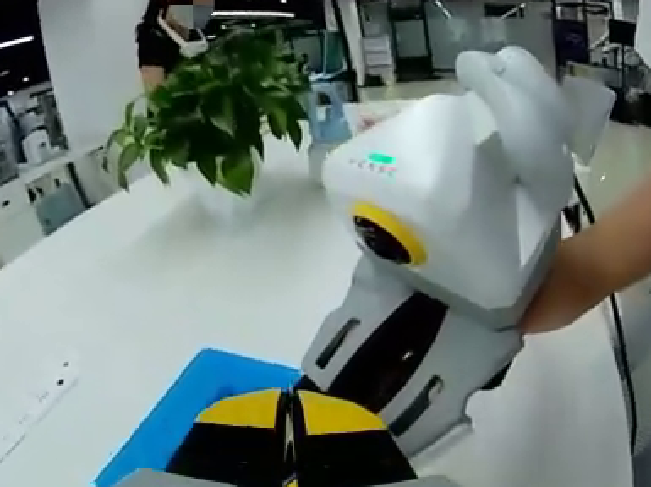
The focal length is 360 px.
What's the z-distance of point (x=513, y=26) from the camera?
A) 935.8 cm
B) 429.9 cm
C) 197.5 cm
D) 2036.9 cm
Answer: B
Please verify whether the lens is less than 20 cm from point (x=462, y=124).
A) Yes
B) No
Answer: A
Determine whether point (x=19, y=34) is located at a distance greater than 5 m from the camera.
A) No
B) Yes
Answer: A
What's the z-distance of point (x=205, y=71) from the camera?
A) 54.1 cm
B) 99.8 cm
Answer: A
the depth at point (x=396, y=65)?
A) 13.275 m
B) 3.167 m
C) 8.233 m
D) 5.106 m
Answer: D
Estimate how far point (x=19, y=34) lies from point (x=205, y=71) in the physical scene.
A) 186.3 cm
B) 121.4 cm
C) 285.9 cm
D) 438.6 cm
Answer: D
